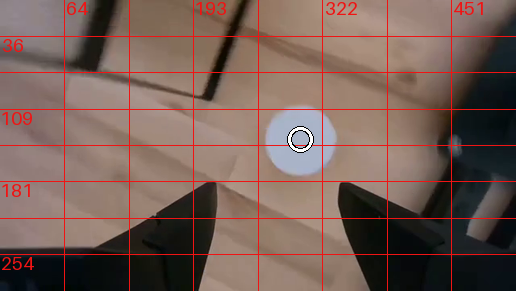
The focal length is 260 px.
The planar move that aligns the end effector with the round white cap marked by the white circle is 0.02 metres to the right and 0.00 metres up.
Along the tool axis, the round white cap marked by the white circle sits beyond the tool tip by 0.06 metres.
